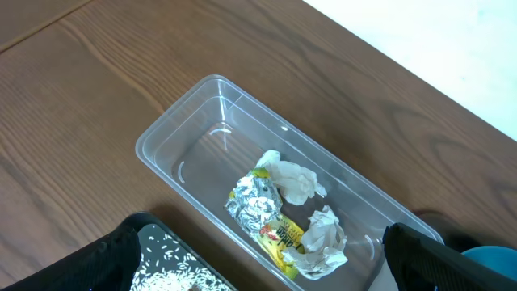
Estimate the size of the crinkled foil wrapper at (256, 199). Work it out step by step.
Actual span ≈ 6.6 cm
Opposite edges: (233, 217), (274, 187)
Span in pixels = √((274 − 233)² + (217 − 187)²) = 51 px
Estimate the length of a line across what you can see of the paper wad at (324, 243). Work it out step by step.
Actual span ≈ 7.4 cm
Opposite edges: (301, 273), (338, 226)
Span in pixels = √((338 − 301)² + (273 − 226)²) = 60 px
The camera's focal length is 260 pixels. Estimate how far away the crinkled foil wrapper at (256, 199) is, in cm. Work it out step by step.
Depth = focal length × actual span ÷ span in pixels = 260 × 6.6 ÷ 51 = 33.6 cm
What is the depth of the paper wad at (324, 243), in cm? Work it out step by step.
Depth = focal length × actual span ÷ span in pixels = 260 × 7.4 ÷ 60 = 32.1 cm
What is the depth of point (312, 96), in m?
0.432
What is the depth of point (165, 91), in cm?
40.9
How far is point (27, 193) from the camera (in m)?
0.333
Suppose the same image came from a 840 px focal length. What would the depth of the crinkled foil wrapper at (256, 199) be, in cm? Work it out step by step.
Depth = focal length × actual span ÷ span in pixels = 840 × 6.6 ÷ 51 = 108.7 cm
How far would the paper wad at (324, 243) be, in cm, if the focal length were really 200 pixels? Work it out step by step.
Depth = focal length × actual span ÷ span in pixels = 200 × 7.4 ÷ 60 = 24.7 cm
